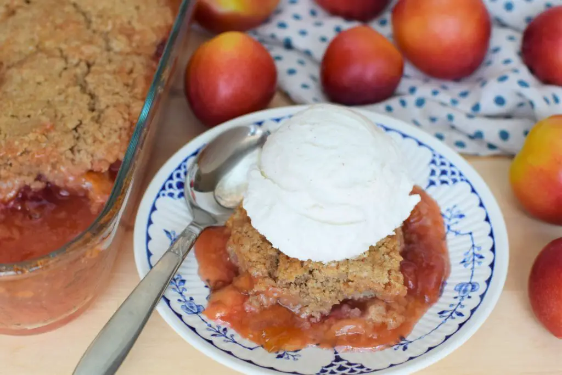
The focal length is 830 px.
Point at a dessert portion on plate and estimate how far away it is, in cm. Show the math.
Location: (326, 241)
Opposite edges: (256, 343), (393, 140)
Span in pixels = √((393 - 256)² + (343 - 140)²) = 245 px
Real span ≈ 12.0 cm
Distance from the camera = focal length · real span / span in pixels = 830 · 12.0 / 245 = 40.7 cm
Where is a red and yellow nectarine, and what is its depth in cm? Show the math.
Location: (230, 77)
Opposite edges: (191, 108), (265, 49)
Span in pixels = √((265 - 191)² + (108 - 49)²) = 95 px
Real span ≈ 5.6 cm
Distance from the camera = focal length · real span / span in pixels = 830 · 5.6 / 95 = 48.9 cm
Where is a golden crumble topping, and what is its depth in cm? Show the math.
Location: (314, 275)
Opposite edges: (231, 258), (405, 287)
Span in pixels = √((405 - 231)² + (287 - 258)²) = 176 px
Real span ≈ 8.7 cm
Distance from the camera = focal length · real span / span in pixels = 830 · 8.7 / 176 = 41.0 cm
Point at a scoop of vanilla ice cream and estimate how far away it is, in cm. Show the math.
Location: (329, 185)
Opposite edges: (242, 206), (404, 167)
Span in pixels = √((404 - 242)² + (206 - 167)²) = 167 px
Real span ≈ 8.0 cm
Distance from the camera = focal length · real span / span in pixels = 830 · 8.0 / 167 = 39.8 cm
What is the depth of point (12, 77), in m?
0.46
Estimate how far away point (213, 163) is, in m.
0.46
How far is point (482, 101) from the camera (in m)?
0.51
